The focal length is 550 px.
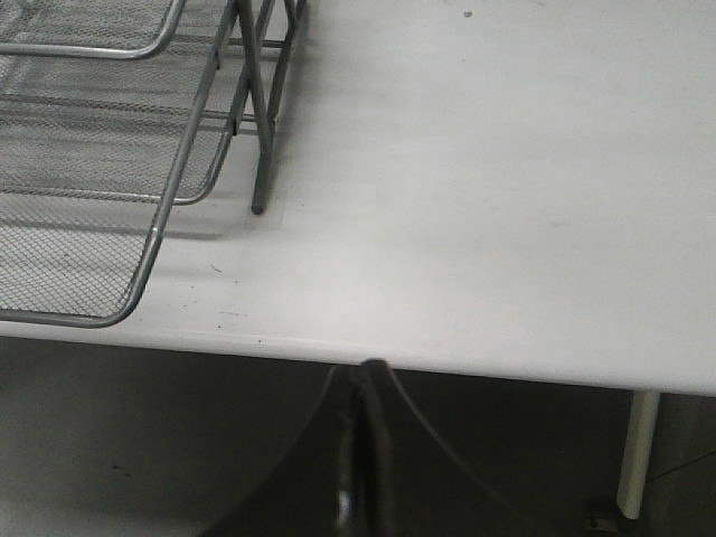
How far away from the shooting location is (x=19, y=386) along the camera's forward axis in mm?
1153

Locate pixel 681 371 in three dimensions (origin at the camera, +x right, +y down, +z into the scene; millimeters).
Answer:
(221, 79, 376)

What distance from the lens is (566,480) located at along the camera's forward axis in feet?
3.283

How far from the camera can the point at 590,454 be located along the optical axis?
101.9cm

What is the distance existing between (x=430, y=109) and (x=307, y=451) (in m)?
0.468

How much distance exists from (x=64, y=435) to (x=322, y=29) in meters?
0.958

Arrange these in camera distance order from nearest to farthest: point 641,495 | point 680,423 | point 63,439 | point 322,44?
point 322,44 < point 680,423 < point 641,495 < point 63,439

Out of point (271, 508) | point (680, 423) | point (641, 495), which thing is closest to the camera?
point (271, 508)

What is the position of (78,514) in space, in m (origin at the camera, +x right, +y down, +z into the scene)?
(-0.506, 0.475, 1.020)

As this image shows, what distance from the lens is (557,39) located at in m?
0.556

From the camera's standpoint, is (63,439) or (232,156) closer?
(232,156)

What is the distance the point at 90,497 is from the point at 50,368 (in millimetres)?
265

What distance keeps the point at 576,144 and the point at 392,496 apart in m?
0.475

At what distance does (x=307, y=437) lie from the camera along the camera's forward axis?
83 mm

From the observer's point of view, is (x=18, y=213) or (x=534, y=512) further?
(x=534, y=512)

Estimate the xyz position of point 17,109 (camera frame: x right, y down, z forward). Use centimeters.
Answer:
(-31.0, -13.5, 51.2)

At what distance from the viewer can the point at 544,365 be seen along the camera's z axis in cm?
38.0

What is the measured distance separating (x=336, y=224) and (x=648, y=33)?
38.6 centimetres

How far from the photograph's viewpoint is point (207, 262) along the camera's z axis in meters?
0.428

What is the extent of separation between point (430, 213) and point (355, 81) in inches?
6.63

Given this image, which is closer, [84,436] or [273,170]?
[273,170]

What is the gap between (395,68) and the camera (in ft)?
1.771

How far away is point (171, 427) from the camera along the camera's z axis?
109.4 cm
